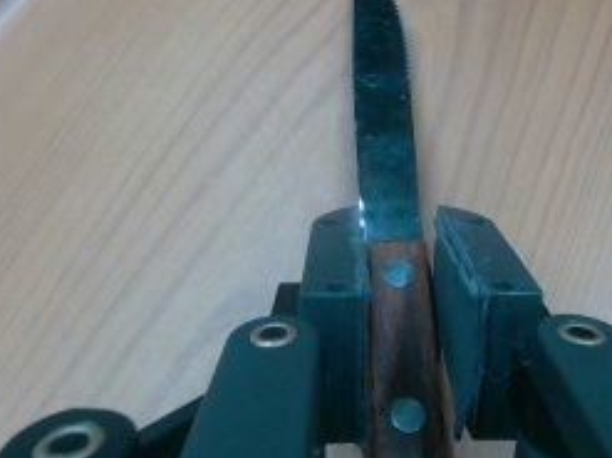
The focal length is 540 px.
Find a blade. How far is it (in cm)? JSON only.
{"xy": [390, 204], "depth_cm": 11.0}
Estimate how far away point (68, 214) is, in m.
0.14
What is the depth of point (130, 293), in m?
0.13
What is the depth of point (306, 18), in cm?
16.2
